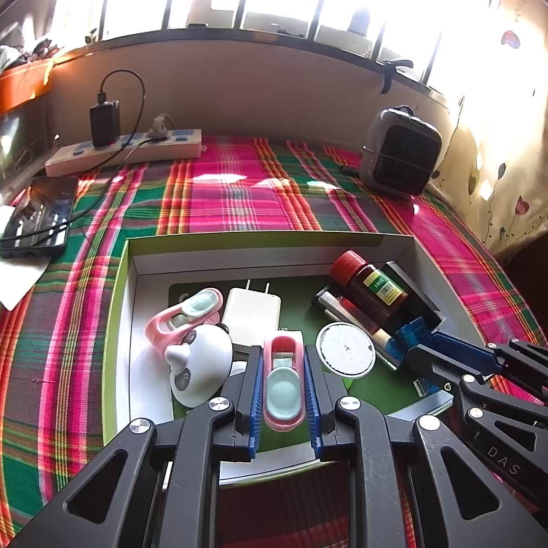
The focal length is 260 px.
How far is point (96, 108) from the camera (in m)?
0.227
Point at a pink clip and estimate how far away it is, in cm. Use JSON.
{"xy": [283, 380], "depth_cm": 10.4}
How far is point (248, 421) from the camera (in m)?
0.073
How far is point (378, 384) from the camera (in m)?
0.153
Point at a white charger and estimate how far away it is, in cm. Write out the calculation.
Pixel: (252, 310)
Opposite edges: (225, 309), (279, 318)
Span in the image = sqrt((279 - 225)^2 + (318 - 309)^2) = 55 px
Real span: about 3.1 cm
Depth = focal length * real span / span in the image = 260 * 3.1 / 55 = 14.7 cm
